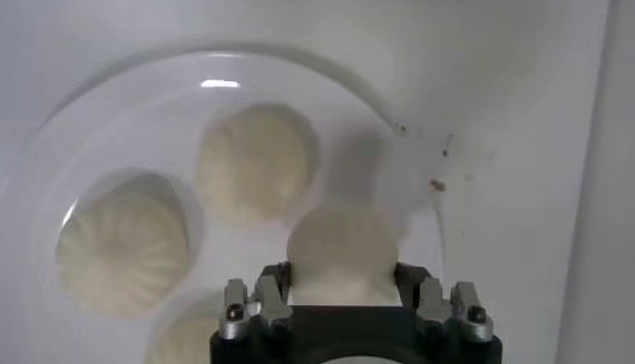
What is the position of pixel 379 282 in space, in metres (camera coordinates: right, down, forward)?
(0.037, 0.059, 0.214)

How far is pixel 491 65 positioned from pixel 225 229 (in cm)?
28.3

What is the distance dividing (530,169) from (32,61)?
0.422m

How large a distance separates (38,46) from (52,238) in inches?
5.48

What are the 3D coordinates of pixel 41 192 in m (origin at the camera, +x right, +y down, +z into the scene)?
(-0.183, 0.007, 0.245)

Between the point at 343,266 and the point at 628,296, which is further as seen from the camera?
the point at 628,296

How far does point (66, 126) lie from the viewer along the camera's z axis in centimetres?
24.5

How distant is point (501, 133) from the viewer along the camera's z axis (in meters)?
0.338

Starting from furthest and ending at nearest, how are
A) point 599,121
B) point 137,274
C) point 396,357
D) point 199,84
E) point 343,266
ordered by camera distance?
point 599,121, point 199,84, point 137,274, point 343,266, point 396,357

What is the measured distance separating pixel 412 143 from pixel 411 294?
0.157m

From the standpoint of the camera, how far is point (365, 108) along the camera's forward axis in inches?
11.44

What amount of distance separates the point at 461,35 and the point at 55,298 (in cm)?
39.0

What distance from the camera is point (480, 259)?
32.7 centimetres

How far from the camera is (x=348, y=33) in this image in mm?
313

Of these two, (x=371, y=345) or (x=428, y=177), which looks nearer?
(x=371, y=345)

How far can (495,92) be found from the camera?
338 mm

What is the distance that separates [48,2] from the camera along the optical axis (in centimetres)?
27.0

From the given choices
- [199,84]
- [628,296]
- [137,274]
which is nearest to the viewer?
[137,274]

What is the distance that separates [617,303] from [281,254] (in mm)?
310

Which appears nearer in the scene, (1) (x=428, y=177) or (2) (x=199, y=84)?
(2) (x=199, y=84)

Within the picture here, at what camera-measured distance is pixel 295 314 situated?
6.23 inches

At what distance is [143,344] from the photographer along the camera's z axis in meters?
0.266

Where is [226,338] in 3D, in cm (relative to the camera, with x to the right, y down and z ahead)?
(-3.6, 6.2, 14.4)
